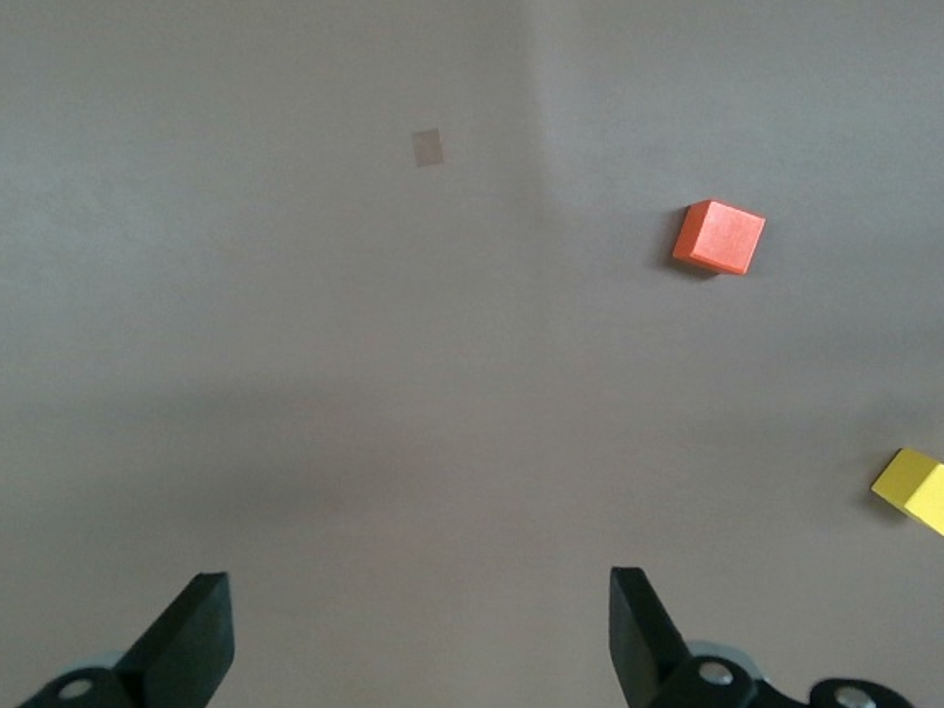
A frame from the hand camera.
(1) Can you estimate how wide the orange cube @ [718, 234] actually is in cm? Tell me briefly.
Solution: Somewhere near 6.1 cm.
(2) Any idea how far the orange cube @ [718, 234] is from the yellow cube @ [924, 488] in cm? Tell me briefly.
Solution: It comes to 29.1 cm.
